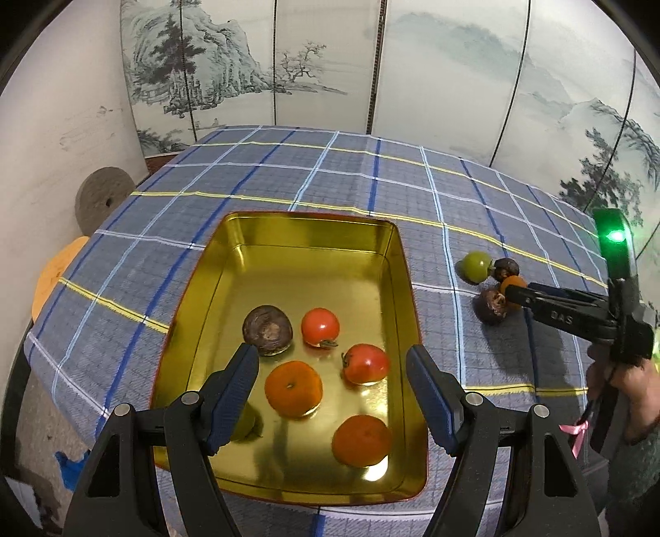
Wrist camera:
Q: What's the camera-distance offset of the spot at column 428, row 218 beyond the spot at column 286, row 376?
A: 17.4 centimeters.
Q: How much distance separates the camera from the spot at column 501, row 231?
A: 33.4 centimeters.
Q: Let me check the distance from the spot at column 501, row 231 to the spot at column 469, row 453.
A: 39.1 centimeters.
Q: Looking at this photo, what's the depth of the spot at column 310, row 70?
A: 74.4 centimeters.
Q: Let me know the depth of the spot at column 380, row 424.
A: 14.5 centimeters.
